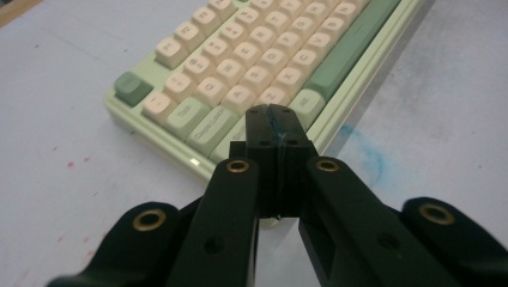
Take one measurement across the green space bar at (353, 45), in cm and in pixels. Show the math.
Real size ≈ 1.7 cm
Endpoints: (343, 37), (363, 52)
Apparent size = √((363 - 343)² + (52 - 37)²) = 25 px
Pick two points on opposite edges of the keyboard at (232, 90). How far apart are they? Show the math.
Real size ≈ 17.2 cm
Endpoints: (108, 90), (363, 90)
Apparent size = 363 - 108 = 255 px
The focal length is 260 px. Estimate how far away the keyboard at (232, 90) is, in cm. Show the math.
Depth = focal length · real size / apparent size = 260 · 17.2 / 255 = 17.5 cm
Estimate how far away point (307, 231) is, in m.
0.081
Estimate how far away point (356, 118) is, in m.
0.176
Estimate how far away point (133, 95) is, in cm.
16.7
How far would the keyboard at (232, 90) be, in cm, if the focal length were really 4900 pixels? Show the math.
Depth = focal length · real size / apparent size = 4900 · 17.2 / 255 = 330.5 cm
